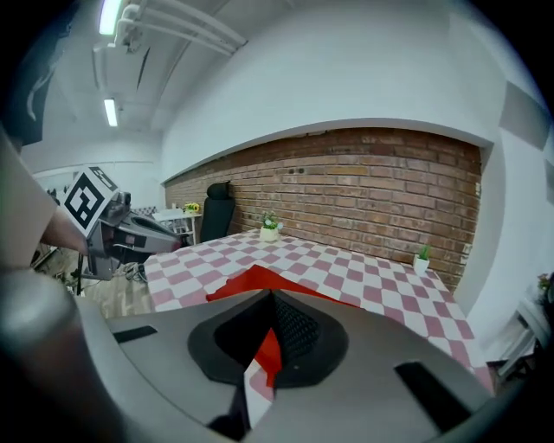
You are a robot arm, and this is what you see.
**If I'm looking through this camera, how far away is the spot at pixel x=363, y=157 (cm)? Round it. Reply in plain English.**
The spot at pixel x=363, y=157 is at a depth of 56 cm.

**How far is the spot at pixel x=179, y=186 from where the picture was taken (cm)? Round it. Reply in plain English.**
The spot at pixel x=179, y=186 sits 225 cm from the camera.

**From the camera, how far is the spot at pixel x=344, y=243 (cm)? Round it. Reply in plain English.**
From the lens, the spot at pixel x=344, y=243 is about 70 cm away.

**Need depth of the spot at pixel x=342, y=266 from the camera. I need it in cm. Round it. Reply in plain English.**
The distance from the camera to the spot at pixel x=342, y=266 is 52 cm.

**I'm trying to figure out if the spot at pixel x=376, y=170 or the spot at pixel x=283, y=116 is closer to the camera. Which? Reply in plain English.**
Of the spot at pixel x=376, y=170 and the spot at pixel x=283, y=116, the camera is closer to the spot at pixel x=376, y=170.

